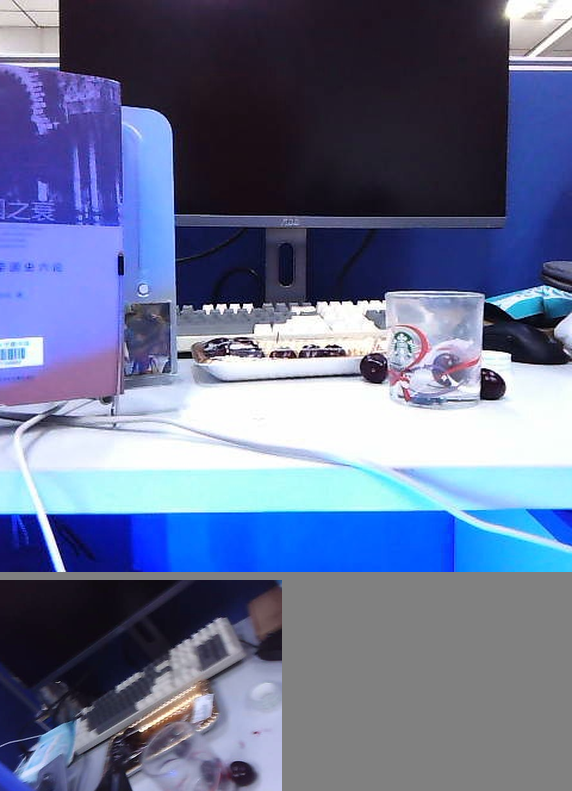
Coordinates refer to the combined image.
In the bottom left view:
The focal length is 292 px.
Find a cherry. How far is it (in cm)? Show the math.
Location: (243, 772)
Edges: (229, 773), (255, 773)
Apparent size = 255 − 229 = 26 px
Actual size ≈ 2.9 cm
Distance = focal length × actual size / apparent size = 292 × 2.9 / 26 = 32.6 cm
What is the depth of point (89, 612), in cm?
62.0
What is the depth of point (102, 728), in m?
0.660
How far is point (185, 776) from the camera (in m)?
0.309
